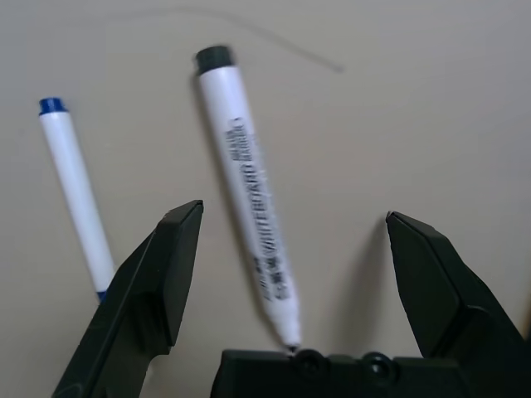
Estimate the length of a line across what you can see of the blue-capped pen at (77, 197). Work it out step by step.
Physical span ≈ 1.1 cm
Endpoints: (66, 201), (92, 193)
Apparent span = sqrt((92 - 66)^2 + (201 - 193)^2) = 27 px
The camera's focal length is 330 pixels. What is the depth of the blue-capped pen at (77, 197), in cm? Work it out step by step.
Distance from the camera = focal length * physical span / apparent span = 330 * 1.1 / 27 = 13.4 cm
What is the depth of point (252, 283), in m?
0.154
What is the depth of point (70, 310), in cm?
15.1
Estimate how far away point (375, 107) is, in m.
0.146
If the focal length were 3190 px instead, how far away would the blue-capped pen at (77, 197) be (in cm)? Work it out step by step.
Distance from the camera = focal length * physical span / apparent span = 3190 * 1.1 / 27 = 130.0 cm
